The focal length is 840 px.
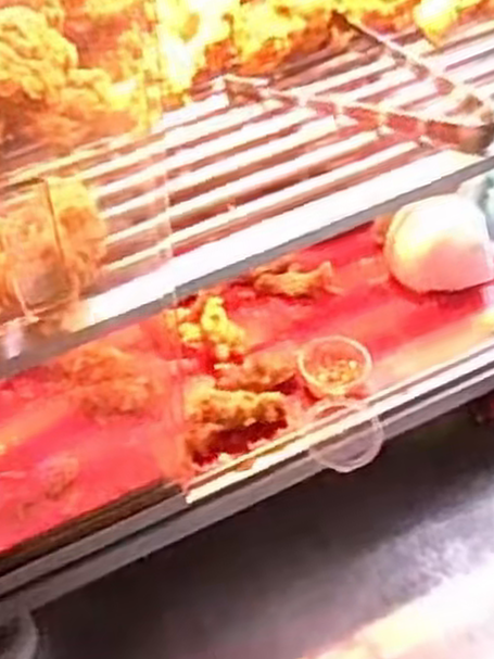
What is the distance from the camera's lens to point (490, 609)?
0.68 metres

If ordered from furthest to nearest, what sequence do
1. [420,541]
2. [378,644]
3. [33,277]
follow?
[420,541] → [378,644] → [33,277]

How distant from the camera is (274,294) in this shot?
0.74 meters

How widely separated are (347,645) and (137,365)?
0.28 meters

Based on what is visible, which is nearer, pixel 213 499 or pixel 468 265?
pixel 213 499

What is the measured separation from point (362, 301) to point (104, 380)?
238 mm

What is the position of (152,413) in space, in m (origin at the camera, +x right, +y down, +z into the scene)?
(-0.071, 0.063, 0.624)

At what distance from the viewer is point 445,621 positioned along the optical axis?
67.8 cm

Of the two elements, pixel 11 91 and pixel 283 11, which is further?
pixel 283 11

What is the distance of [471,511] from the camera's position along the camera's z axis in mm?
754

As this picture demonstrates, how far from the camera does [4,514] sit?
1.888ft

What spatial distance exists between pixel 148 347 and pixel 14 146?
0.18 meters

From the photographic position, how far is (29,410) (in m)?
0.64

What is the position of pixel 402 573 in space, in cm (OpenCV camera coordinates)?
(13.2, 20.8, 71.1)

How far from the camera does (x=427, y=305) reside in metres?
0.73

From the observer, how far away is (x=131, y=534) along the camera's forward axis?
0.57m

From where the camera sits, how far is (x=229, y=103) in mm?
676

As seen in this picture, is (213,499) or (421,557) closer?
(213,499)

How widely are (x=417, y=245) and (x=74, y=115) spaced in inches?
11.56

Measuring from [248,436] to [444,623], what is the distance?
23.0 centimetres

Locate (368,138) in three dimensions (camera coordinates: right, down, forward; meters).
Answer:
(0.082, -0.129, 0.601)

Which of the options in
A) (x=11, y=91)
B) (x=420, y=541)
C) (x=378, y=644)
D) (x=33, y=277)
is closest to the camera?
(x=33, y=277)

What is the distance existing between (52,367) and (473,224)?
0.36m
